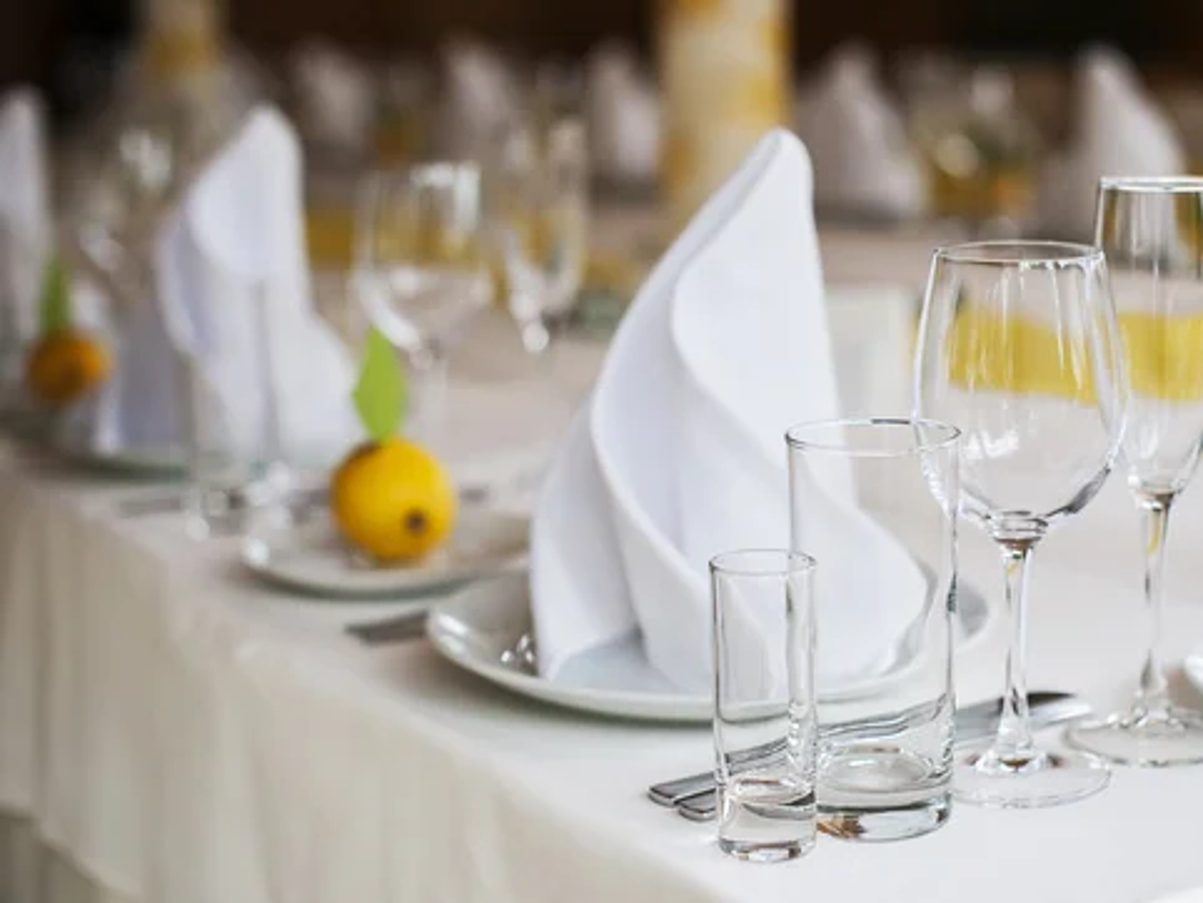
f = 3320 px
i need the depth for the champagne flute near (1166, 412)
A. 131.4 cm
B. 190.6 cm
A
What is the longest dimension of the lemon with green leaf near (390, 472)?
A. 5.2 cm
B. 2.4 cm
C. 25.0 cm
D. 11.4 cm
D
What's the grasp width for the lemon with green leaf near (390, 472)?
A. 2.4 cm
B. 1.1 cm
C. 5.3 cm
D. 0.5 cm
C
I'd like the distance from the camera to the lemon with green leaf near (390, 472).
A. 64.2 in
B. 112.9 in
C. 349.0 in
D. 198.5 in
A
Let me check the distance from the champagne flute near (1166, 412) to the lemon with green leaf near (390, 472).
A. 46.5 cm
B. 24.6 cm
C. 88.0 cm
A
